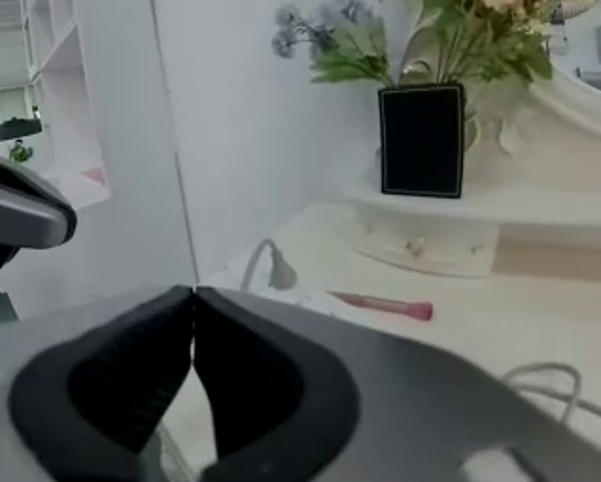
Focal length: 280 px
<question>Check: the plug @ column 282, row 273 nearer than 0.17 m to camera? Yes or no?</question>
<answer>No.</answer>
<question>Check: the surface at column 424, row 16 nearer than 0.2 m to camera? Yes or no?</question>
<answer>No.</answer>
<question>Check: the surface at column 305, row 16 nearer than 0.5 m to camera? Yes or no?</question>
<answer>Yes.</answer>
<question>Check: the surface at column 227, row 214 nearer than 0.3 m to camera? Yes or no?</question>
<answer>No.</answer>
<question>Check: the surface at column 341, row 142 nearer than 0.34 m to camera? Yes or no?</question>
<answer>No.</answer>
